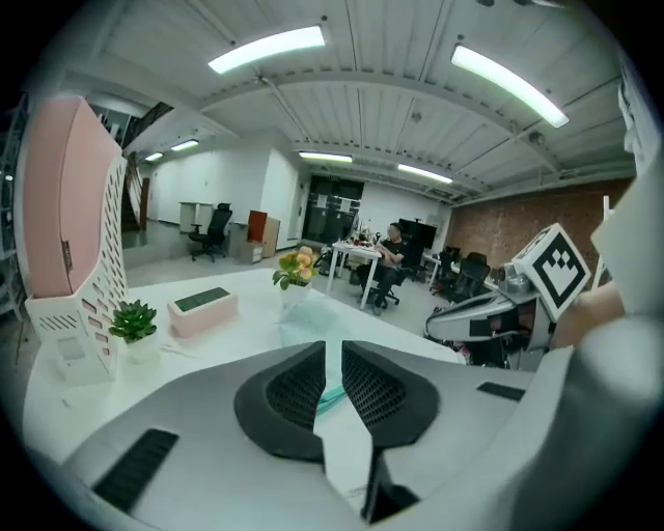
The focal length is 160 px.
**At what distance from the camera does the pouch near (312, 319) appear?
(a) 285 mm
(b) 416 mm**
(a)

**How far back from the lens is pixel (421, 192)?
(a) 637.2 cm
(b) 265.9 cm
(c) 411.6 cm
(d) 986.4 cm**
(c)

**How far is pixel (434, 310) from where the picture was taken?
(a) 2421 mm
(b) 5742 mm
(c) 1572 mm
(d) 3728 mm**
(a)

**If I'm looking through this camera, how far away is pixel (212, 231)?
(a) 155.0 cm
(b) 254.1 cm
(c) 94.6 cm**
(b)

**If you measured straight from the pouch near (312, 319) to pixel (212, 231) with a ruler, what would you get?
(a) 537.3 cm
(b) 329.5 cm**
(b)

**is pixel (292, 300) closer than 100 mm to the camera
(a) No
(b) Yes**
(a)

